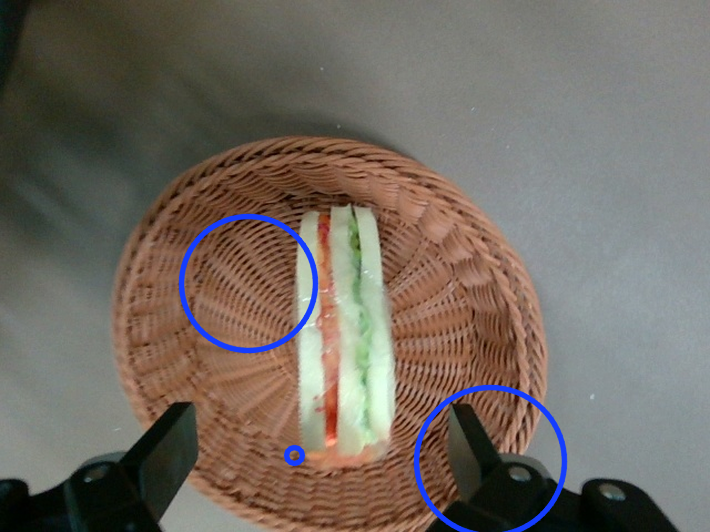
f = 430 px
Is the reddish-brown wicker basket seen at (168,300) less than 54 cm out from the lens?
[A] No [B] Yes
[B]
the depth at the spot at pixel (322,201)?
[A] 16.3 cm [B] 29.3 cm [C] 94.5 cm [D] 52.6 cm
[B]
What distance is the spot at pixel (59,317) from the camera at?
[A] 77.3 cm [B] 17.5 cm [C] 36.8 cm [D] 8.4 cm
[C]
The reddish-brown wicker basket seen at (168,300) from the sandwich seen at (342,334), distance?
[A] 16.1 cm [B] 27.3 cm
[A]
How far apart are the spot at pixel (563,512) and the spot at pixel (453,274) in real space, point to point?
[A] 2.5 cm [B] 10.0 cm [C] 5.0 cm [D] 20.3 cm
[D]
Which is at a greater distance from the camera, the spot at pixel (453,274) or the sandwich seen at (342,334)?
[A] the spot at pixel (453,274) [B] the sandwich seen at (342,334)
[A]
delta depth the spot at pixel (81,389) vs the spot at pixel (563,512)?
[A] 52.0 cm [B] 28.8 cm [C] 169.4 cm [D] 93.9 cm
[B]
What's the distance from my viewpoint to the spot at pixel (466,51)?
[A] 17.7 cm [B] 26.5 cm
[B]
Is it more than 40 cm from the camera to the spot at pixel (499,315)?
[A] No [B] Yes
[A]
